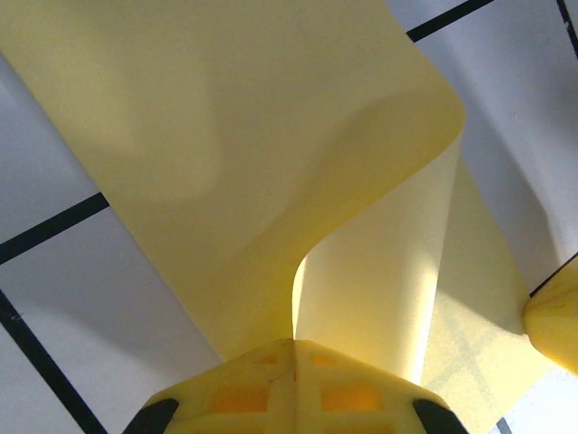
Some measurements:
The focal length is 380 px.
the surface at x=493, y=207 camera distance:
12.9 centimetres
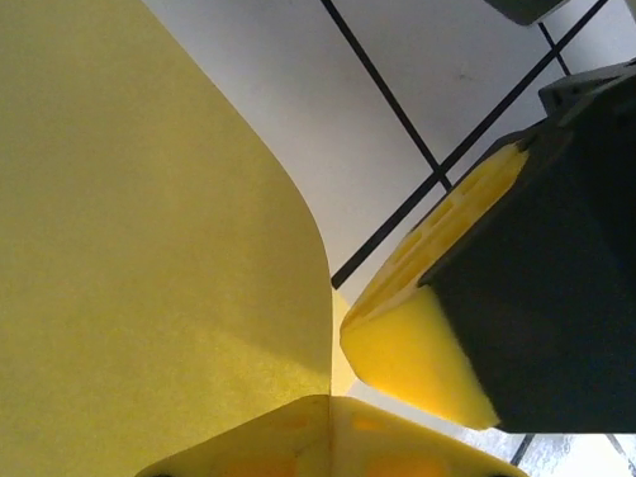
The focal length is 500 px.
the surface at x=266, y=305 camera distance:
14.3 centimetres
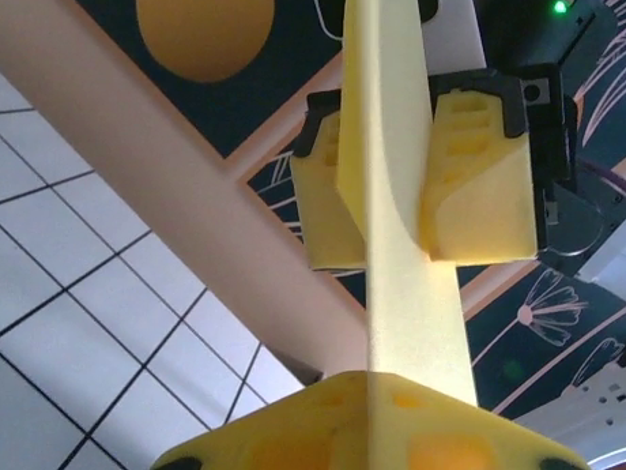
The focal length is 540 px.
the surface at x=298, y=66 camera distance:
69.8 centimetres
